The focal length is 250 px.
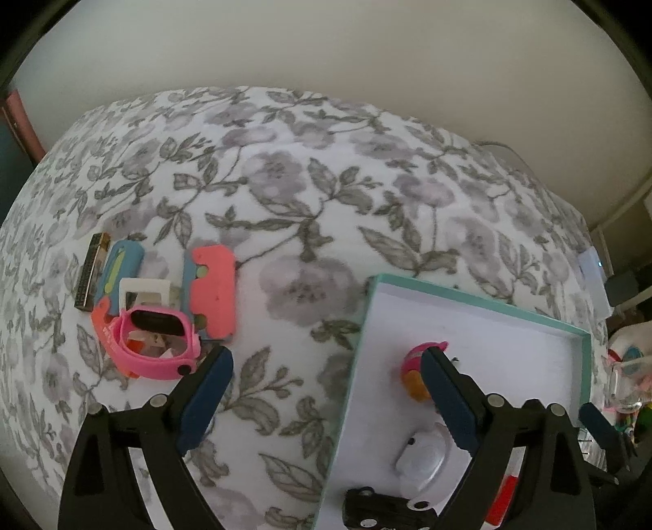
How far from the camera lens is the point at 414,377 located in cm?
13.9

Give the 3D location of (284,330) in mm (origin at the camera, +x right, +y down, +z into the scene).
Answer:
(-29, 35, 174)

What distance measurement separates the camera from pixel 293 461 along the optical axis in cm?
13.9

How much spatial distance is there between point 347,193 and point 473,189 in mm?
161

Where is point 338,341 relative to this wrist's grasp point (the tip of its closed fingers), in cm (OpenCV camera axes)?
(1.0, 0.9, 4.4)

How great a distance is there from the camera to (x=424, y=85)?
268mm

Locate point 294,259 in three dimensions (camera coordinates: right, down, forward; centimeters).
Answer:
(-2.3, -1.6, 19.4)

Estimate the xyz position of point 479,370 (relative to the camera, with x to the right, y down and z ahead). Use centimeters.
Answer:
(12.8, 7.5, 16.9)

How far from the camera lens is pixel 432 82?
25.9cm

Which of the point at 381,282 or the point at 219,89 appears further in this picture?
the point at 219,89

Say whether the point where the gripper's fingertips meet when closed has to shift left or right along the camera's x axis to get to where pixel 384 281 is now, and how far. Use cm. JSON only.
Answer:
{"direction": "right", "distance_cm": 4.1}

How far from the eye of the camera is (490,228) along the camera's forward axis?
22.7 cm

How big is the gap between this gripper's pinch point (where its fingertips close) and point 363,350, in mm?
50

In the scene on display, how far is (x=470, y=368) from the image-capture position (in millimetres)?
169

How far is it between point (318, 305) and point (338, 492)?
14.2 cm

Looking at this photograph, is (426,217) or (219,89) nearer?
(426,217)

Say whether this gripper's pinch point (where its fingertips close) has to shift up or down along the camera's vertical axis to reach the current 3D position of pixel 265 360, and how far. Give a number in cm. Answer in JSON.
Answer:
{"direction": "down", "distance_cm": 2.1}

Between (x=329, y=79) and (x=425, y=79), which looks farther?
(x=329, y=79)

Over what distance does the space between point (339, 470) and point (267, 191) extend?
0.236 metres

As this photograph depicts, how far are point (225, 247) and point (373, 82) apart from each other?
0.331m

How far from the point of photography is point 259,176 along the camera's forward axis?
0.738ft

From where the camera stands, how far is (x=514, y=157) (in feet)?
0.970

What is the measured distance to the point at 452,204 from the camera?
234 millimetres

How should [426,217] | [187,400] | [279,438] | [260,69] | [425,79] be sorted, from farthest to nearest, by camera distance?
[260,69], [425,79], [426,217], [279,438], [187,400]

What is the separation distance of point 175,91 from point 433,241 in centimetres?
50.7

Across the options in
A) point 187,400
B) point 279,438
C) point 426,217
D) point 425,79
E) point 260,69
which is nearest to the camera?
point 187,400

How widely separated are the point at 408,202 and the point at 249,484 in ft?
0.908
